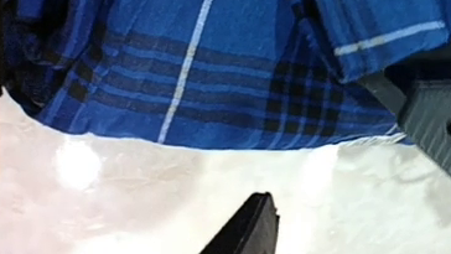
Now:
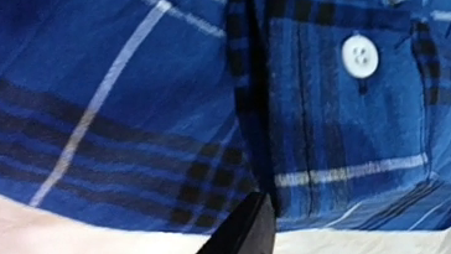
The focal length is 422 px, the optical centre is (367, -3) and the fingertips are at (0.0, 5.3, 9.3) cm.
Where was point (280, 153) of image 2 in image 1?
[333, 34]
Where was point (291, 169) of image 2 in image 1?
[344, 42]
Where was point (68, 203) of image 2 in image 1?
[187, 128]
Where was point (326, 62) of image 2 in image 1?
out of view
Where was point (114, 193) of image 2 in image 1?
[219, 112]
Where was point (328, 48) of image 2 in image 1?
out of view
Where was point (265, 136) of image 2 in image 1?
[321, 28]
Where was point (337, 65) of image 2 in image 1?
out of view
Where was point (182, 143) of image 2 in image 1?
[261, 63]
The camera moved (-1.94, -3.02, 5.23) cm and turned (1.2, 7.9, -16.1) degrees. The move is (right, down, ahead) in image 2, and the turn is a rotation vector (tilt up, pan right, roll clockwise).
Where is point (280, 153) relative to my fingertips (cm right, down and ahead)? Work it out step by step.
In image 1: (333, 34)
Lens distortion: large, but it mostly cancels out here
Corrected for the turn = (333, 34) rotated by (-1.2, -7.9, 16.1) degrees = (264, 24)
Shift in y = 24 - 153 = -129 px
Pixels from centre = 24 - (-3) = 27 px
Depth = (focal length × move down - pixels from centre × move ahead) / shift = (422 × (-3.02) - 27 × 5.23) / (-129) = (-1274.44 - 141.21) / (-129) = -1415.65 / (-129) = 11.0 cm
Right of the camera ≈ -2.4 cm
Down from the camera ≈ 4.3 cm
Offset = (right, down, depth) - fingertips = (-2.4, 4.3, 11.0) - (0.0, 5.3, 9.3) = (-2.4, -1.0, 1.7) cm
Would the fingertips close on that exact spot? no
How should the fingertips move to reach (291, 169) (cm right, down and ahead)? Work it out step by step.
In image 1: (344, 42)
Lens distortion: too large to triangulate
Depth ≈ 11.8 cm
Right of the camera ≈ -2.3 cm
Down from the camera ≈ 5.1 cm
Offset = (right, down, depth) - fingertips = (-2.3, 5.1, 11.8) - (0.0, 5.3, 9.3) = (-2.3, -0.2, 2.5) cm
Would the fingertips close on that exact spot? no
